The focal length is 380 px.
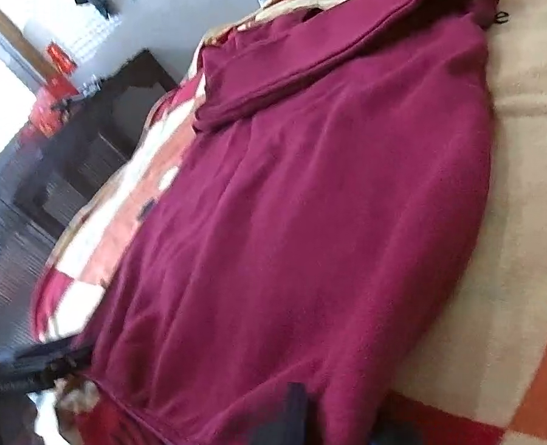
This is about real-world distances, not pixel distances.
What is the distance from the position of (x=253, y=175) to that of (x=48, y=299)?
391 millimetres

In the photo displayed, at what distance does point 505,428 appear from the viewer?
0.083m

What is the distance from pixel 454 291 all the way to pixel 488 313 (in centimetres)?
1.7

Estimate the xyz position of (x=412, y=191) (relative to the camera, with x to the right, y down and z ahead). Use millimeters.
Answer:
(62, -16, 162)

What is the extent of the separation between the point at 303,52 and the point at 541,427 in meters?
0.371

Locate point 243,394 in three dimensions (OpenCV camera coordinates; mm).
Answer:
(-15, 76, 155)

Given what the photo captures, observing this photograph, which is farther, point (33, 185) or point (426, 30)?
point (33, 185)

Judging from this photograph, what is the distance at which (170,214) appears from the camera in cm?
35.3

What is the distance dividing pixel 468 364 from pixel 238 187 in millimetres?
205

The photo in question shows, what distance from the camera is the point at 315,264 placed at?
0.176 m

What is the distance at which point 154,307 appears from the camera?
0.836ft

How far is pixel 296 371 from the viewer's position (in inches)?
5.62

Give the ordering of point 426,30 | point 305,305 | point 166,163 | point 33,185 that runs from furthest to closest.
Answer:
1. point 33,185
2. point 166,163
3. point 426,30
4. point 305,305

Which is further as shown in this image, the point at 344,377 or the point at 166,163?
the point at 166,163

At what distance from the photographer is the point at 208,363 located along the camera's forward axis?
18.5 centimetres

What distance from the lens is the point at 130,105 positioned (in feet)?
7.232

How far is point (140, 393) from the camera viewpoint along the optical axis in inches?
7.87

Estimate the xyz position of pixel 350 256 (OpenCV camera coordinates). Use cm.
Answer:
(3.5, 1.5, 16.6)

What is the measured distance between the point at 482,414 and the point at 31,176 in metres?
2.061

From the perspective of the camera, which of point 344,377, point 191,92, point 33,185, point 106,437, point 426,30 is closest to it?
point 344,377

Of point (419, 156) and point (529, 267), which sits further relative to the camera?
point (419, 156)

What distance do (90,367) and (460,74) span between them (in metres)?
0.321

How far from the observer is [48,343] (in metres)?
0.314
